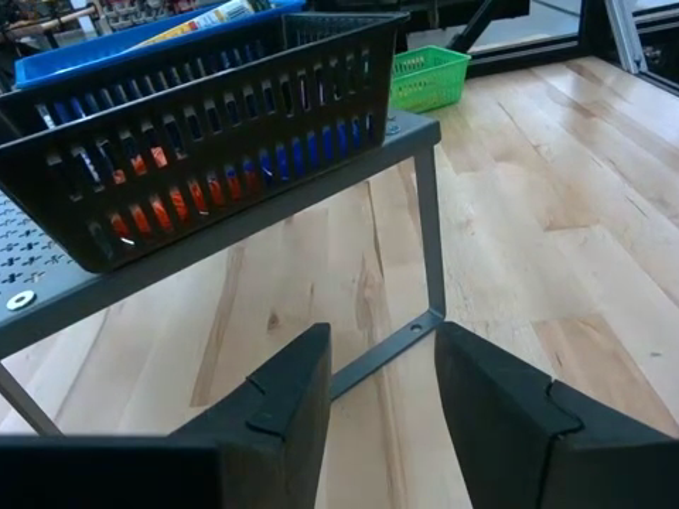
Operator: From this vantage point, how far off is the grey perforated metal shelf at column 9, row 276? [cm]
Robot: 17.5
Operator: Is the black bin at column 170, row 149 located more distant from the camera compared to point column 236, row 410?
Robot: yes
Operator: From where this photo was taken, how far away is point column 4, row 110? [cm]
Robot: 21.1
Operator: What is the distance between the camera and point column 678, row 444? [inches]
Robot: 1.5
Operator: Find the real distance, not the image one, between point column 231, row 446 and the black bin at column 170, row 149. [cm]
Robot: 13.1
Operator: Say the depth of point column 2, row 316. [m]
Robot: 0.154
